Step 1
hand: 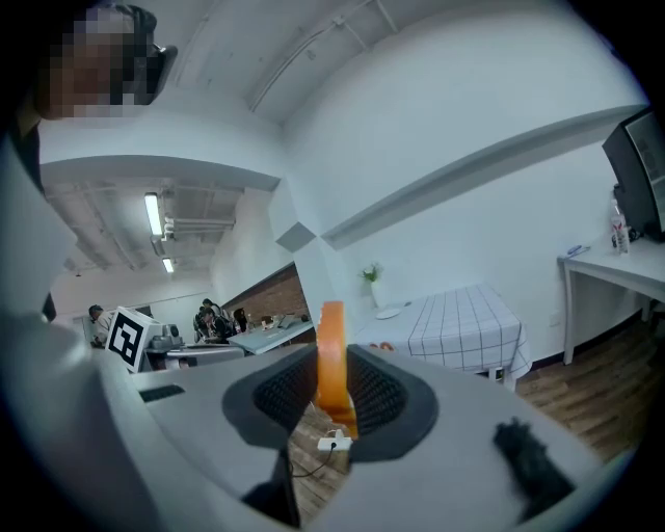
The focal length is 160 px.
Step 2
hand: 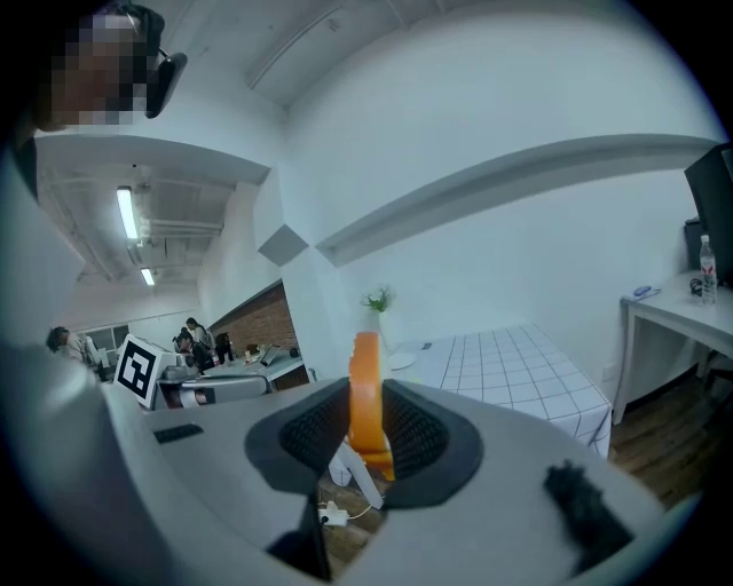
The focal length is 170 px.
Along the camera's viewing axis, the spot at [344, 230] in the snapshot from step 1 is 4 feet out.
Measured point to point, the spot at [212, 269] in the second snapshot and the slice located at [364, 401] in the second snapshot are 14 feet apart.
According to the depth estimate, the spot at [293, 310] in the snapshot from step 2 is 4 feet from the camera.
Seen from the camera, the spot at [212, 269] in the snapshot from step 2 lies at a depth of 9 feet.
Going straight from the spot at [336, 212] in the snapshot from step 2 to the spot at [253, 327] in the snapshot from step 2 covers 7 feet.
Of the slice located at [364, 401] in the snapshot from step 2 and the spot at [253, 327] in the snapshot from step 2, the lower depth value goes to the slice located at [364, 401] in the snapshot from step 2.
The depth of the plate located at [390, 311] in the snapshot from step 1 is 3 feet.
